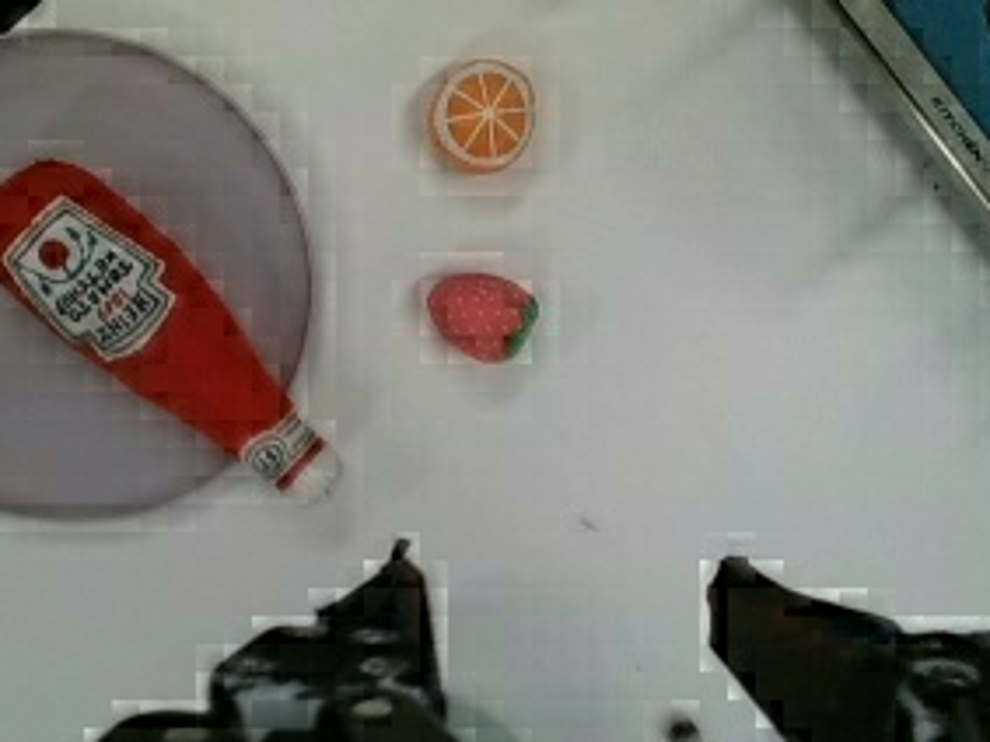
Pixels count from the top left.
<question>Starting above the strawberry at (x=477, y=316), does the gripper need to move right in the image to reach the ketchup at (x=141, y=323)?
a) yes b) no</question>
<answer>b</answer>
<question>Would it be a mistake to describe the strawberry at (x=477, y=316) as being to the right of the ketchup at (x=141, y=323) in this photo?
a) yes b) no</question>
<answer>b</answer>
